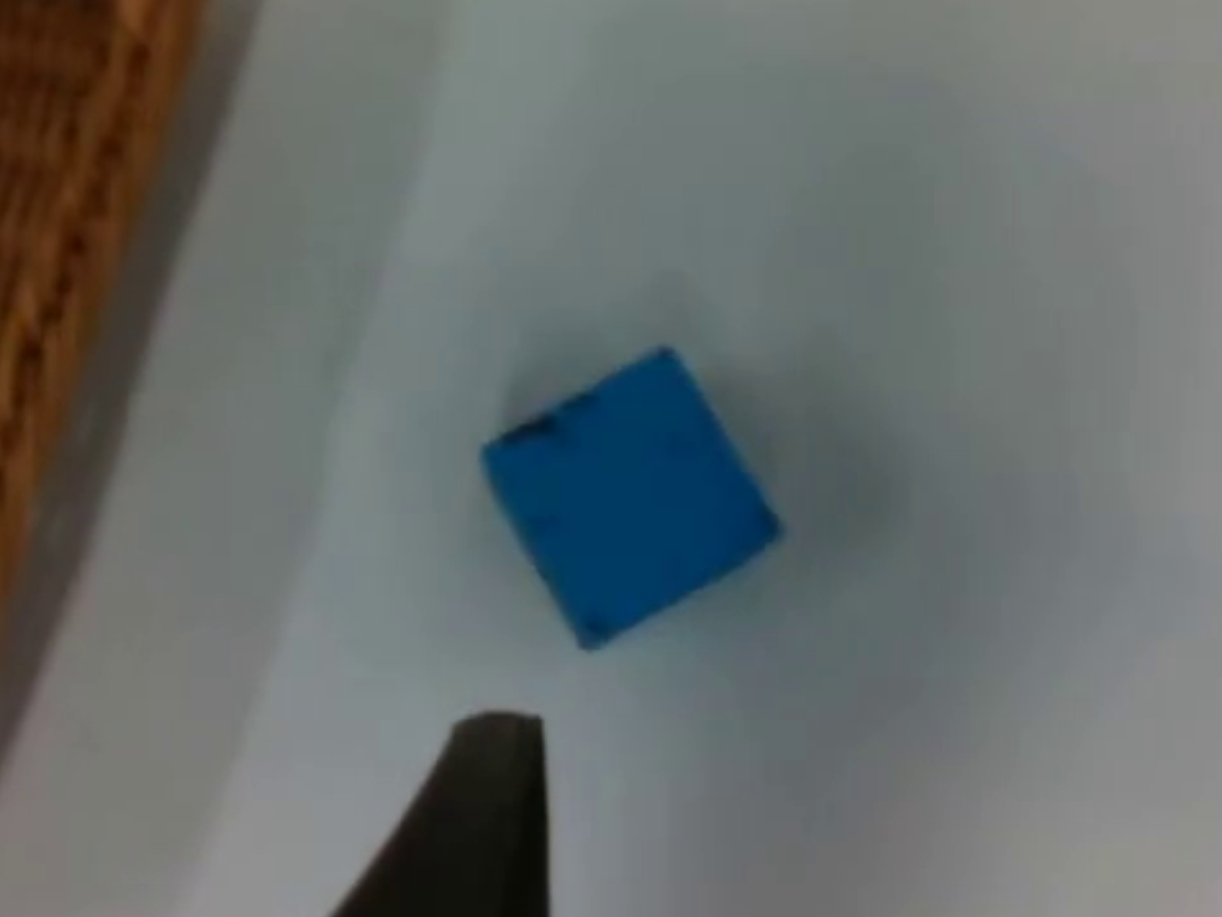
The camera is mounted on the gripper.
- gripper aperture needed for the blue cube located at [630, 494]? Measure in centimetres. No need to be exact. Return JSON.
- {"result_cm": 5}
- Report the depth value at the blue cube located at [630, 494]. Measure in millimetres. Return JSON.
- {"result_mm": 341}
